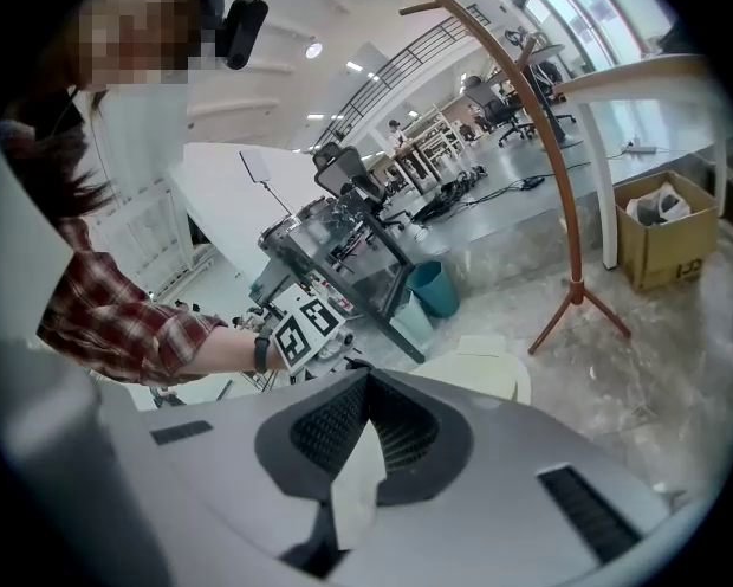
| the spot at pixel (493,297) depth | 86.8 centimetres |
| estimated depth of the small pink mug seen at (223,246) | Can't see any small pink mug |
